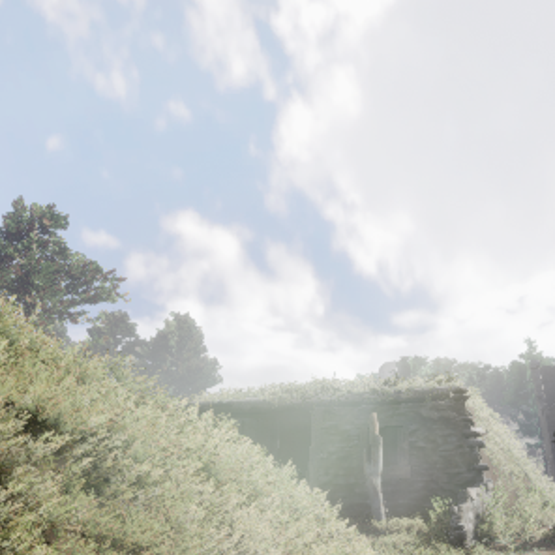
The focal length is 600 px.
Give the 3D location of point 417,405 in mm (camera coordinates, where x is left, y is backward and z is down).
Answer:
(-3101, -12691, 2886)

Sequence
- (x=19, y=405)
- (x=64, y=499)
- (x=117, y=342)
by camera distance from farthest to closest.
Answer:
(x=117, y=342) > (x=19, y=405) > (x=64, y=499)

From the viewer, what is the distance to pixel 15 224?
3348 centimetres

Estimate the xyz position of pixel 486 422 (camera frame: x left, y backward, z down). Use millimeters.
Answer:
(-4722, -12640, 3310)

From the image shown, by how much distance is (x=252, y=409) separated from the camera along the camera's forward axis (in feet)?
47.9

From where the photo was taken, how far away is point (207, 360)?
5193 centimetres

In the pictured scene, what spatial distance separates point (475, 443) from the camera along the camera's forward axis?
1162cm

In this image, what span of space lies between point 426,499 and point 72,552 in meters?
10.8

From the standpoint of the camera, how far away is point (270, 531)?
11.5 ft

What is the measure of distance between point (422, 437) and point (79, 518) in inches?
434

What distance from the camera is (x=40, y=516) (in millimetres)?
2339

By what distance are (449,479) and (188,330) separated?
147 ft

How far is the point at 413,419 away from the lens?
12.6 m

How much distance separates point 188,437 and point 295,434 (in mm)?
17080

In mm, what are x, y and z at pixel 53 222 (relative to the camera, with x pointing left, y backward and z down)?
(10818, -33598, -2308)

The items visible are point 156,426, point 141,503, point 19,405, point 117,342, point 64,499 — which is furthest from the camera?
point 117,342

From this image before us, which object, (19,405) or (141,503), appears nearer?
(19,405)

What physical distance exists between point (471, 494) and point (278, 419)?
32.8ft

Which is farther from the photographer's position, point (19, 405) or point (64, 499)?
point (19, 405)

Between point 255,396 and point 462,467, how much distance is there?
5.38 m

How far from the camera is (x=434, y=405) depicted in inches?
492

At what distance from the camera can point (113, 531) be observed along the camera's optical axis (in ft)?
8.16
